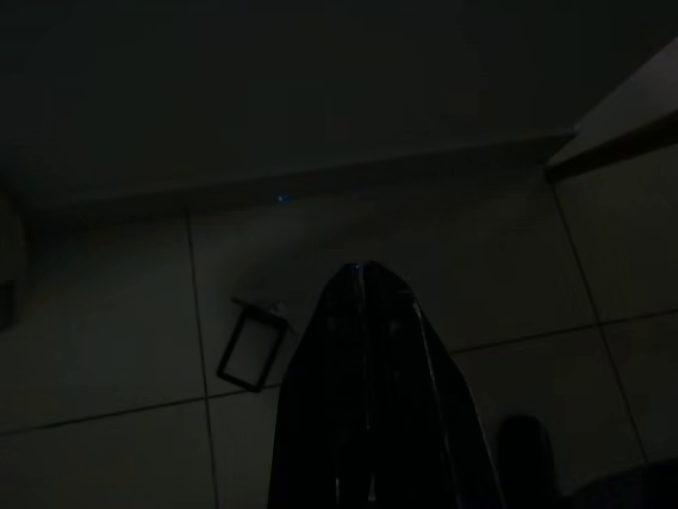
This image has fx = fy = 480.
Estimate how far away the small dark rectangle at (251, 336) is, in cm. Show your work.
Actual size ≈ 10.9 cm
Opposite edges: (232, 382), (263, 309)
Apparent size = √((263 - 232)² + (382 - 309)²) = 79 px
Distance from the camera = focal length × actual size / apparent size = 480 × 10.9 / 79 = 66.2 cm
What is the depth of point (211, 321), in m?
0.681
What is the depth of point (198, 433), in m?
0.635
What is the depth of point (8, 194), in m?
0.579
